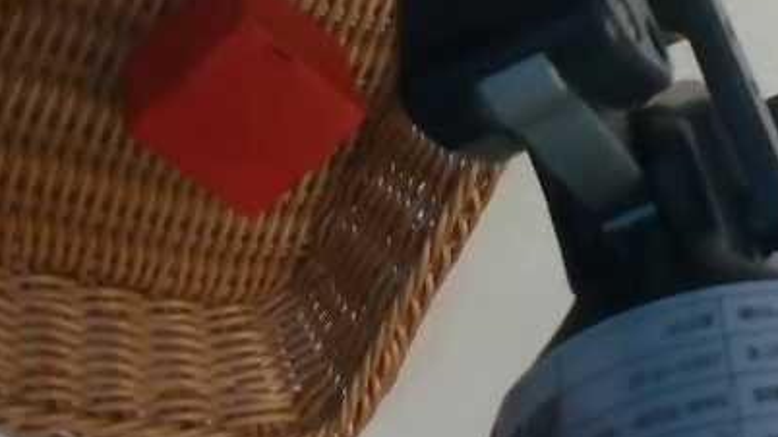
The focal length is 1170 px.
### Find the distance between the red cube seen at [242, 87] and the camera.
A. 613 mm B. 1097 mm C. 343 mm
C

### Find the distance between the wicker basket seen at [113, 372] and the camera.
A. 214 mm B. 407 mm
B

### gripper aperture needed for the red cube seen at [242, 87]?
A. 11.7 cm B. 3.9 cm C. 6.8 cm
C

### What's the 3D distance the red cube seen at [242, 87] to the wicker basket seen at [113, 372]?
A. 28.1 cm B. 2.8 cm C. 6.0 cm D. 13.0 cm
D

